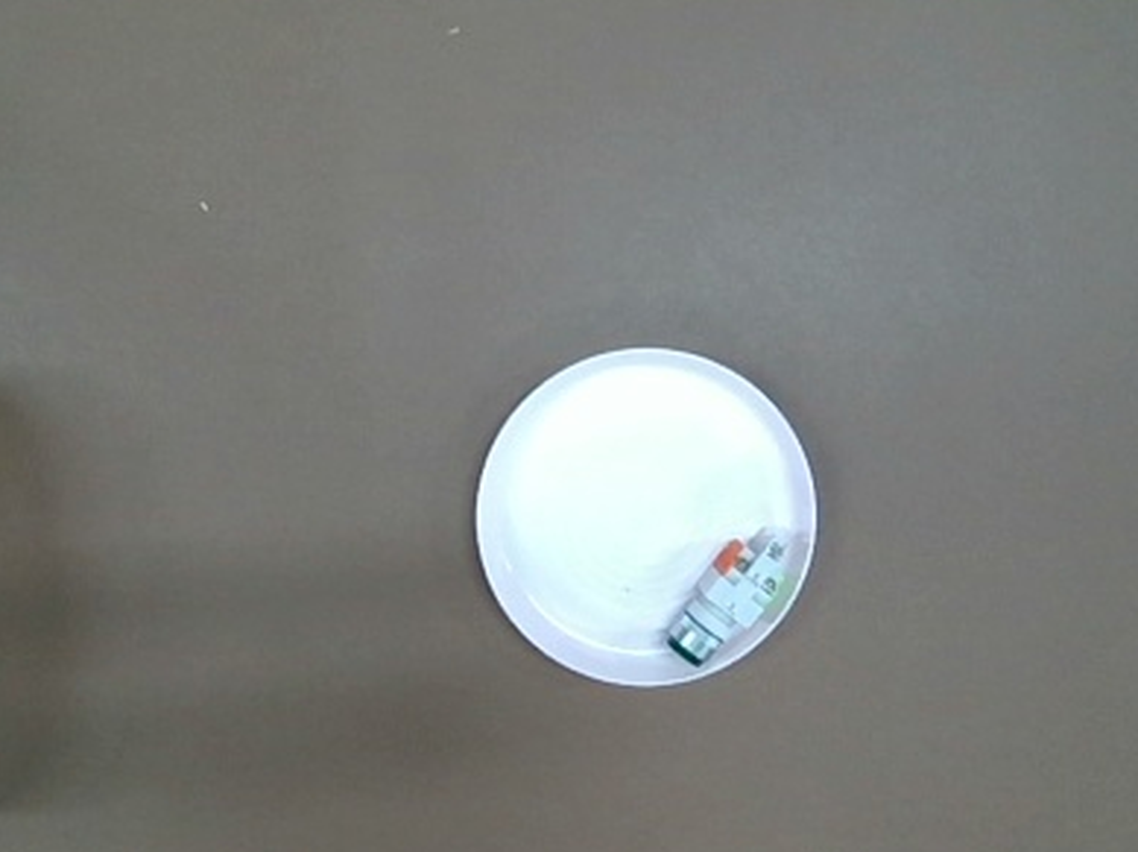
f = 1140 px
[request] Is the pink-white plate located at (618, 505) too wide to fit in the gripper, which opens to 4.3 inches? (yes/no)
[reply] yes
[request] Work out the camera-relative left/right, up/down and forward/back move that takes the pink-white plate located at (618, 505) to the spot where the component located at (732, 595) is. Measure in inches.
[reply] 2.4 right, then 1.9 down, then 0.6 back
